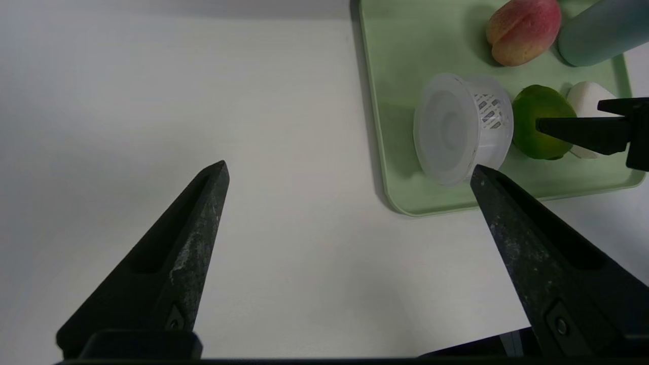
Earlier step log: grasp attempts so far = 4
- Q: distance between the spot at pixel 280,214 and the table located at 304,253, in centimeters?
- 4.5 cm
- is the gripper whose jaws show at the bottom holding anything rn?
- No, its jaws are open with nothing between them.
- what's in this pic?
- A wrist camera view of open black gripper jaws over a white surface, with a green tray at the upper right holding a peach-like fruit, a green fruit, a white plastic container and a few other items.
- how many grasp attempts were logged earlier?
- The log says 4 grasp attempts.
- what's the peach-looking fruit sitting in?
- the green tray
